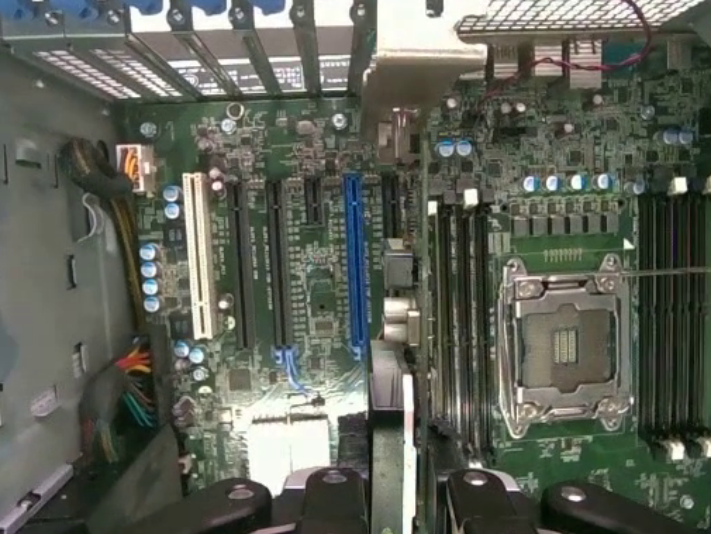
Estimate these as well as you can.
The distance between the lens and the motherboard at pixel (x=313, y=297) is 11.9in.
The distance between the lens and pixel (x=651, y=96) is 11.8in.
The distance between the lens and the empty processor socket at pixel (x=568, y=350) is 12.2in.
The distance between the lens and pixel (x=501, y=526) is 3.4in.
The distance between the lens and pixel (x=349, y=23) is 7.5in.
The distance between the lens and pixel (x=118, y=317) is 11.2in.
